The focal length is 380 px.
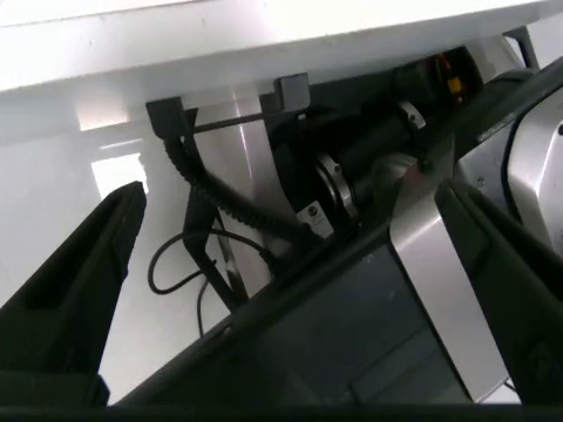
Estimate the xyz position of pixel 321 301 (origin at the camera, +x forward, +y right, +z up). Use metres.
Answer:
(0.236, 0.024, -0.056)

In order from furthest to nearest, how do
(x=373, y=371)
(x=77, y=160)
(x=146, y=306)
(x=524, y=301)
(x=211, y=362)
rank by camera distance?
(x=146, y=306) > (x=77, y=160) > (x=373, y=371) > (x=211, y=362) > (x=524, y=301)

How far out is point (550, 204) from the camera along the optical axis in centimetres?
25.8

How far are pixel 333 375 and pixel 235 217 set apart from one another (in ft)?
0.987

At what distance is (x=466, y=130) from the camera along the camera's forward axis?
0.281m

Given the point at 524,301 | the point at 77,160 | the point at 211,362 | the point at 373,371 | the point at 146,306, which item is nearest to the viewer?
the point at 524,301

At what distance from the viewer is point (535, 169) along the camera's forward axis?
24.9 centimetres

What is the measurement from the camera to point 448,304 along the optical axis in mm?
260

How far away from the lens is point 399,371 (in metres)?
0.269

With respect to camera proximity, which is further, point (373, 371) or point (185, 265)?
point (185, 265)

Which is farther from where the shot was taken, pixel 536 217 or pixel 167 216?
pixel 167 216

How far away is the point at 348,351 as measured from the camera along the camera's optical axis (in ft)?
0.819

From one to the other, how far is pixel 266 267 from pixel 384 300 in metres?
0.314

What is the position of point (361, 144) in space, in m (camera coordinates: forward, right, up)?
(0.543, 0.110, 0.092)

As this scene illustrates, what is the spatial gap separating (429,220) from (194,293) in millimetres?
568

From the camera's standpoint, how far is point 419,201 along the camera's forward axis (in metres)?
0.246

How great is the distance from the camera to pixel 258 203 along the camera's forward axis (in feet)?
1.681

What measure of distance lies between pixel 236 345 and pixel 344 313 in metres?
0.070

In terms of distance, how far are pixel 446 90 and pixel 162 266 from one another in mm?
547

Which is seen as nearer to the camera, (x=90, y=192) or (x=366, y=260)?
(x=366, y=260)

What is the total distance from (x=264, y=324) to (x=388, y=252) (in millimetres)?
88

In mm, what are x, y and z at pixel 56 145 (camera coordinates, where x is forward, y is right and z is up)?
(555, -333, 96)

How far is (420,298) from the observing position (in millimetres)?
252
